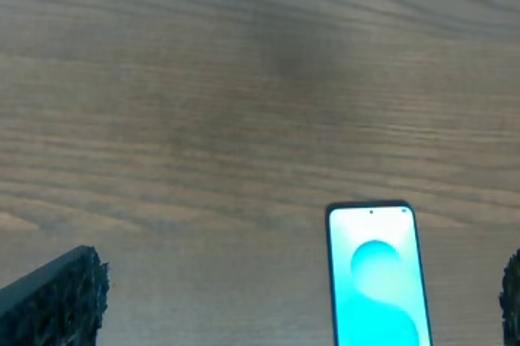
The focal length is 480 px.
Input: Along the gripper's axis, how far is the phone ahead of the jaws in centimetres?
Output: about 21.7 cm
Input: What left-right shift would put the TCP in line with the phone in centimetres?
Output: 5.3 cm to the right
